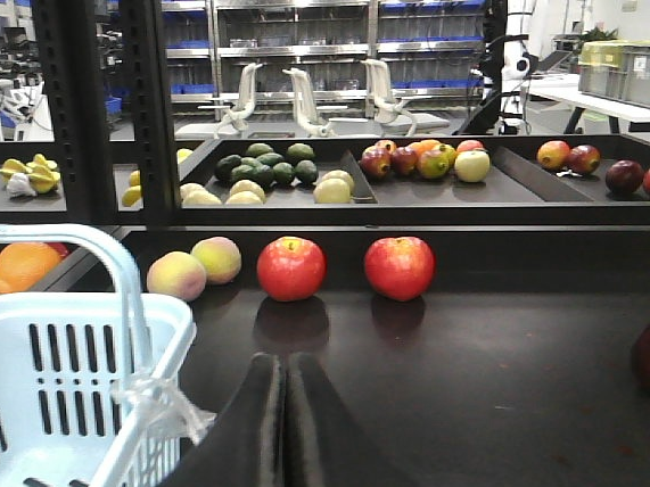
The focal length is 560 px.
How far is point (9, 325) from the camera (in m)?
0.48
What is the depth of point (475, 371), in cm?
62.8
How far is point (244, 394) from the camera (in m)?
0.10
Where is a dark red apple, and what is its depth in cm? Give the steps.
Location: (623, 176)
Edge pixels: (612, 164), (637, 189)
Apparent size = sqrt((637 - 612)^2 + (189 - 164)^2) = 35 px
Real size ≈ 7.3 cm
Distance = focal length * real size / apparent size = 560 * 7.3 / 35 = 116.8 cm
